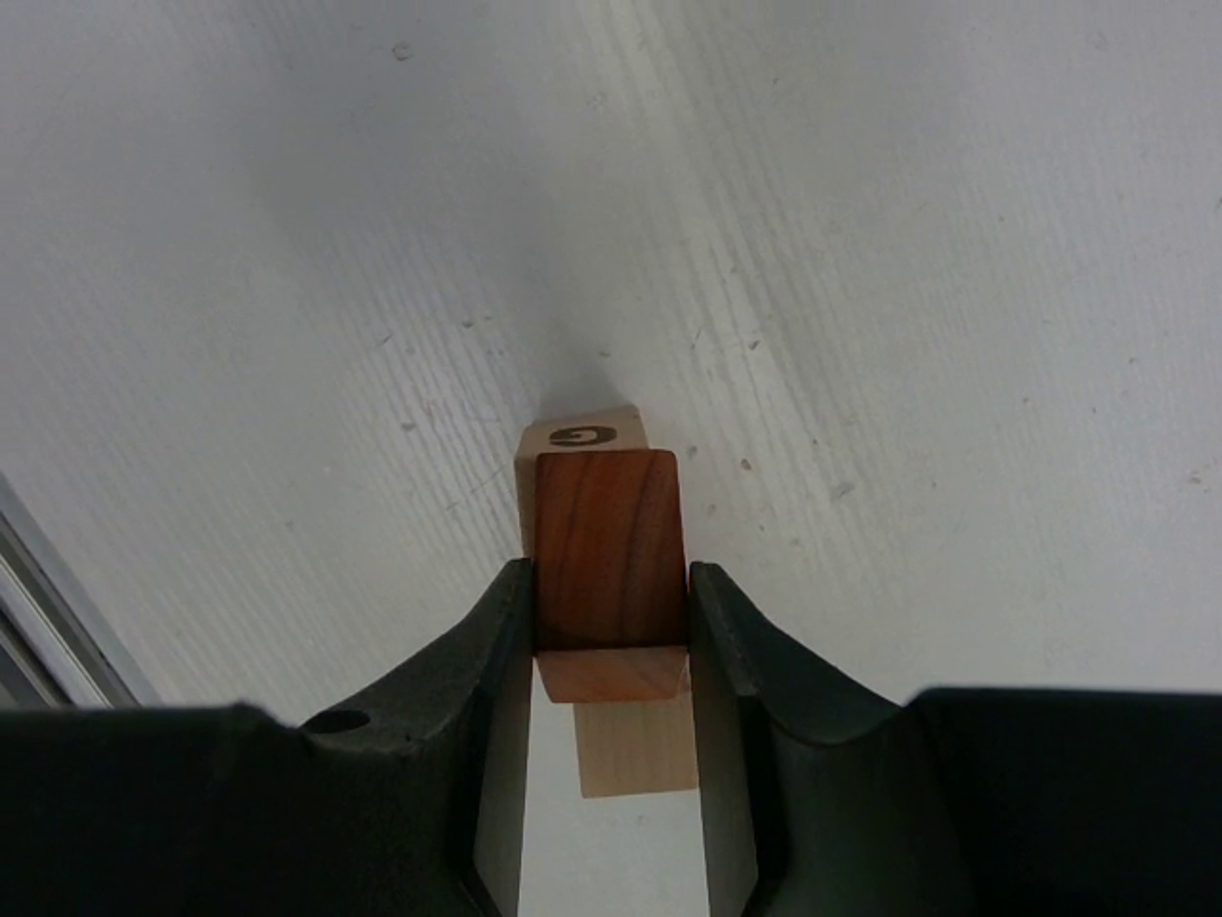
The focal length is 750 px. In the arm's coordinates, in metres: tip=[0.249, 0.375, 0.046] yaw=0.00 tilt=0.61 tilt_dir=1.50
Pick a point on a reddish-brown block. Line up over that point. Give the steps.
Reddish-brown block: at (610, 545)
Going straight down, the gripper lands at: (619, 560)
Error right in the image: about -0.002 m
Error up in the image: about 0.006 m
Image right, in the arm's axes = (cos(yaw), sin(yaw)) = (cos(0.00), sin(0.00)) = (1.000, 0.000)
Image up, in the arm's axes = (-sin(yaw), cos(yaw)) = (0.000, 1.000)
Move = error right * image right + error up * image up = -0.002 * (1.000, 0.000) + 0.006 * (0.000, 1.000) = (-0.002, 0.006) m
New position = tip + move = (0.249, 0.375) + (-0.002, 0.006) = (0.247, 0.381) m
Distance to move = sqrt((-0.002)^2 + 0.006^2) = 0.006 m
Lined up to begin with (within 0.02 m)? 0.006 < 0.02, so yes
